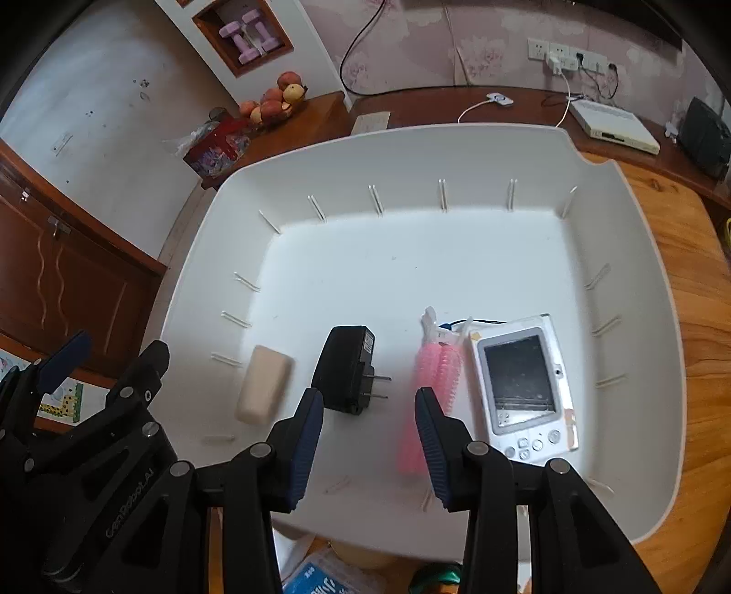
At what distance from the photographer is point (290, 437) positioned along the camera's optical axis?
83mm

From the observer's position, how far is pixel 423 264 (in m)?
0.218

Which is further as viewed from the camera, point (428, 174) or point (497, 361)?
point (428, 174)

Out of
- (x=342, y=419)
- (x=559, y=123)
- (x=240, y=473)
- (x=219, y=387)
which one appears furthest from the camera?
(x=559, y=123)

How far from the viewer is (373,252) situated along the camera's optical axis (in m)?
0.236

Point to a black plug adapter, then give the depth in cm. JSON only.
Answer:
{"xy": [350, 368], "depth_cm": 18.1}

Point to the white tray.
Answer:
(649,329)

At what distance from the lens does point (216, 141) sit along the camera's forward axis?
667mm

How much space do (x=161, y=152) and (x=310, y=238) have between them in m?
2.073

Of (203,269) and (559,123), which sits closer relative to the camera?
(203,269)

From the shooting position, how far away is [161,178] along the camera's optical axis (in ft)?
4.527

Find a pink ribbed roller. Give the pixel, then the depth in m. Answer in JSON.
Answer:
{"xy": [439, 368], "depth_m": 0.165}

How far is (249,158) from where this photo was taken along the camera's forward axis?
29.53 inches

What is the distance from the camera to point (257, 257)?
0.850 feet

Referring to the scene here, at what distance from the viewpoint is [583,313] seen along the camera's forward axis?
0.166 m

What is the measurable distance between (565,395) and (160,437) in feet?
0.656

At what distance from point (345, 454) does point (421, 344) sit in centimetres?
9.6

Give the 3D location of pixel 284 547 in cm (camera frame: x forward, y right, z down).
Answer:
(13.2, -5.4, 14.3)

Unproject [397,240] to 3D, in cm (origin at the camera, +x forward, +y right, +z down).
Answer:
(23.3, 2.4, -7.1)

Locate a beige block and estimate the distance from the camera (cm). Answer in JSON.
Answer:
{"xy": [265, 384], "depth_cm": 20.1}

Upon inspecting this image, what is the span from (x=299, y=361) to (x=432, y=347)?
0.361 feet
